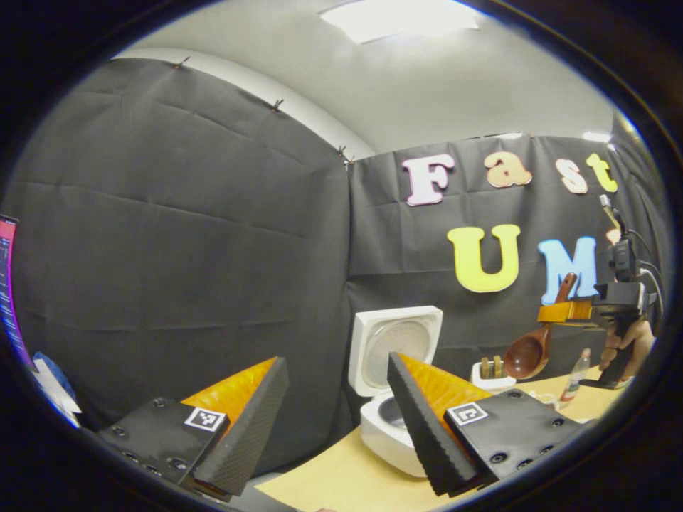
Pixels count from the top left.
Say how far point (420,158) is from the white toaster at (491,378).
1365 mm
camera to the white toaster at (491,378) distance pls
511 mm
Need depth of point (315,332) from the camera.
1052 mm
Looking at this photo, what's the depth of point (435,129)?
2338 mm
Point (267,226) — depth?
905 mm
